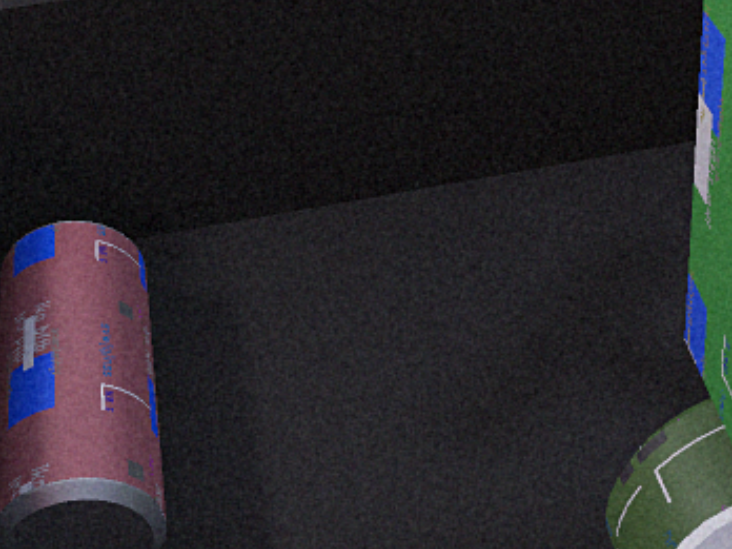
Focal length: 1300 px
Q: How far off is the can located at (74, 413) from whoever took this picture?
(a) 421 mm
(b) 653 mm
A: (a) 421 mm
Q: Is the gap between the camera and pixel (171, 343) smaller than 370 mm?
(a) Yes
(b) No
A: (b) No
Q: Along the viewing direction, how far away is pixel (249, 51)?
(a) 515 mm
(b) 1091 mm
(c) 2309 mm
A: (a) 515 mm
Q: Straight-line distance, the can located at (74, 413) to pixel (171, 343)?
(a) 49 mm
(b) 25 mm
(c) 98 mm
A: (c) 98 mm
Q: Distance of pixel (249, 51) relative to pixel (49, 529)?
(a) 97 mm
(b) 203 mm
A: (b) 203 mm
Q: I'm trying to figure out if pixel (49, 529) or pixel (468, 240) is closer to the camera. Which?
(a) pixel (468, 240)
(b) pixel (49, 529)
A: (b) pixel (49, 529)
